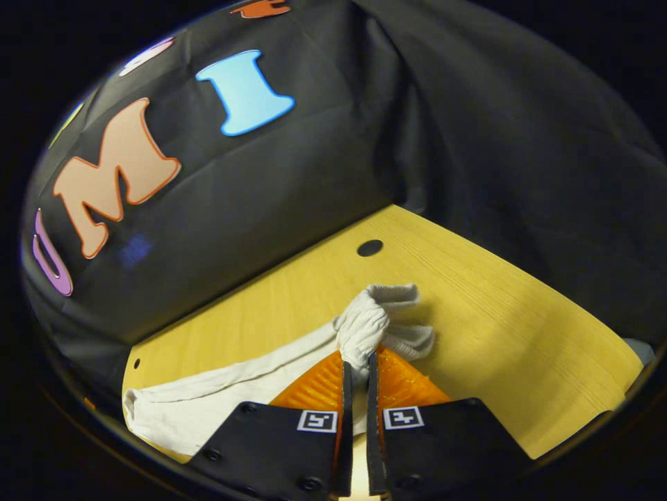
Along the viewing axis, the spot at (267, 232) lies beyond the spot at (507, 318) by 0.296 meters.
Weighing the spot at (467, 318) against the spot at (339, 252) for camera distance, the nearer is the spot at (467, 318).
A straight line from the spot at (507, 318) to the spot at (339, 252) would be 0.380 meters long.
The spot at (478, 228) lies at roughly 0.545 meters from the camera.
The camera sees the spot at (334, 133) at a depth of 0.439 meters.
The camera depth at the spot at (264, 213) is 0.481 meters.
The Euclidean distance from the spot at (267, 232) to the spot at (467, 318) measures 0.450 meters.
